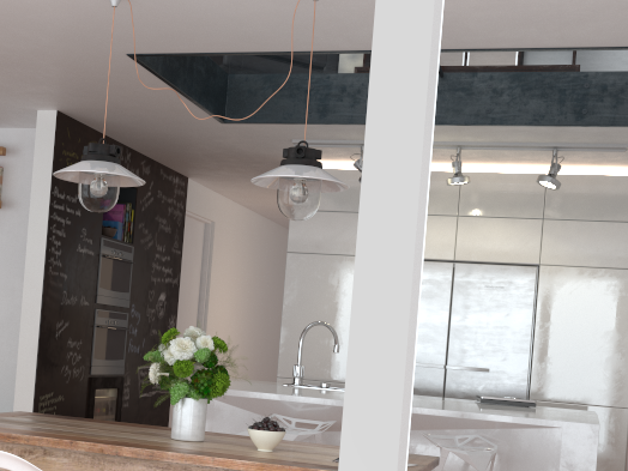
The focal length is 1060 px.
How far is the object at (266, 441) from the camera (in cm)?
395.5
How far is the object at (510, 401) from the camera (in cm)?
604.3
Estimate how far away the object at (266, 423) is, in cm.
395.5
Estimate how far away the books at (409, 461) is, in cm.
381.4
